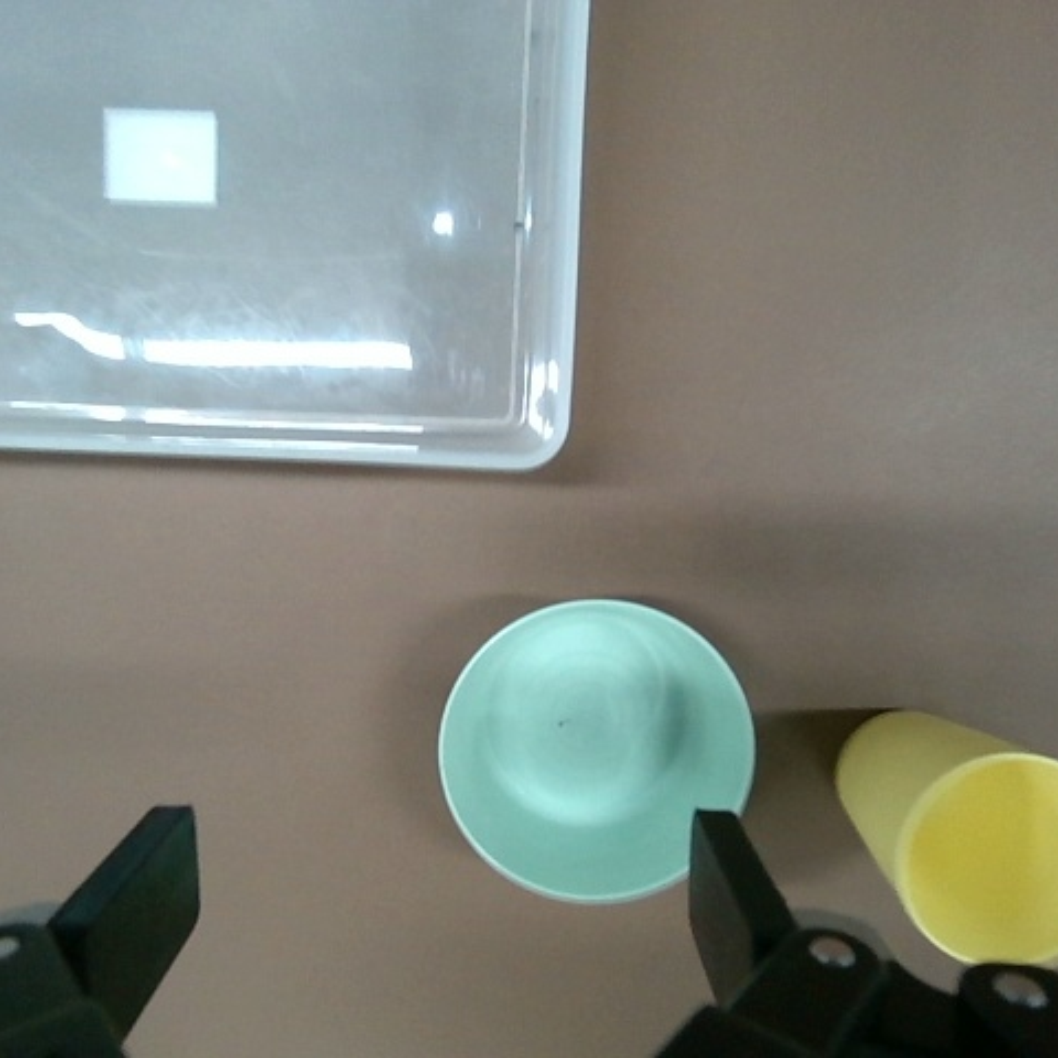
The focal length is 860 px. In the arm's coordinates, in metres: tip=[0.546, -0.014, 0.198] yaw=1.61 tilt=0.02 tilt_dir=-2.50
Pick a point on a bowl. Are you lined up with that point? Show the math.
Bowl: pixel (598, 752)
Spot straight below the gripper: (478, 660)
Offset right in the picture: about 0.050 m
Offset up in the picture: about -0.046 m
Picture right, in the arm's axes = (cos(yaw), sin(yaw)) = (cos(1.61), sin(1.61)) = (-0.039, 0.999)
Picture up, in the arm's axes = (-sin(yaw), cos(yaw)) = (-0.999, -0.039)
Move = offset right * picture right + offset up * picture up = 0.050 * (-0.039, 0.999) + (-0.046) * (-0.999, -0.039) = (0.044, 0.052) m
Target = tip + move = (0.546, -0.014) + (0.044, 0.052) = (0.590, 0.038) m
Distance to move = sqrt(0.044^2 + 0.052^2) = 0.068 m
Lined up (within 0.02 m)? 0.068 >= 0.02, so no
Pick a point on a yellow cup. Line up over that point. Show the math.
Yellow cup: pixel (995, 843)
Spot straight below the gripper: (478, 660)
Offset right in the picture: about 0.207 m
Offset up in the picture: about -0.077 m
Picture right, in the arm's axes = (cos(yaw), sin(yaw)) = (cos(1.61), sin(1.61)) = (-0.039, 0.999)
Picture up, in the arm's axes = (-sin(yaw), cos(yaw)) = (-0.999, -0.039)
Move = offset right * picture right + offset up * picture up = 0.207 * (-0.039, 0.999) + (-0.077) * (-0.999, -0.039) = (0.069, 0.210) m
Target = tip + move = (0.546, -0.014) + (0.069, 0.210) = (0.615, 0.196) m
Distance to move = sqrt(0.069^2 + 0.210^2) = 0.221 m
Lined up already (within 0.02 m)? 0.221 >= 0.02, so no
